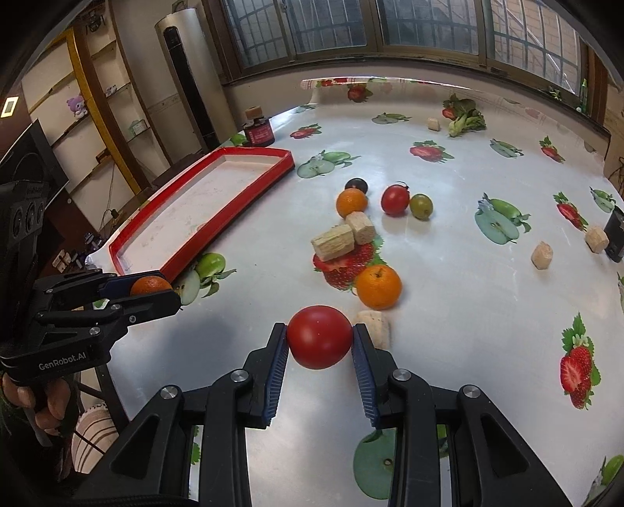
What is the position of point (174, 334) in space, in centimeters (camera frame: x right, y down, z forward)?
(-14.7, 6.7, 20.7)

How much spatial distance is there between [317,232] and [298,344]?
0.164 meters

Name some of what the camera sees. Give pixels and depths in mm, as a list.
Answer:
- green tomato (421,206): 227 mm
- tray (234,211): 286 mm
- dark jar (258,132): 421 mm
- red tomato (320,337): 107 mm
- dark plum (357,183): 264 mm

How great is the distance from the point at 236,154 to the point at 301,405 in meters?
0.438

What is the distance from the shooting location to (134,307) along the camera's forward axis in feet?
0.385

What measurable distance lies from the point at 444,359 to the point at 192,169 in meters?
0.492

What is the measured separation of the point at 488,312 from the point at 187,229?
37.7 cm

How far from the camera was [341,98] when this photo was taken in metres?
0.557

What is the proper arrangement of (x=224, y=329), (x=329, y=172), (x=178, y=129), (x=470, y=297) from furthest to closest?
(x=178, y=129) > (x=329, y=172) > (x=224, y=329) > (x=470, y=297)

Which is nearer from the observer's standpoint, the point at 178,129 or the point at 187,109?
the point at 187,109

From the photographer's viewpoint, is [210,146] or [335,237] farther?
[210,146]

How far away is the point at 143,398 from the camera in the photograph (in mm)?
164

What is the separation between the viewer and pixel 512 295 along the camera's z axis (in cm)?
16.6

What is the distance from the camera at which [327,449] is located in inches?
5.08

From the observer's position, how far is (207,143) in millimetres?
1697

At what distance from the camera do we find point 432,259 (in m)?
0.207

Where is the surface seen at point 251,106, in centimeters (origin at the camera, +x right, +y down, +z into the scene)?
(-57.9, -140.4, 167.4)

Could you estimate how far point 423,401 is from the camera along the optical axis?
63mm
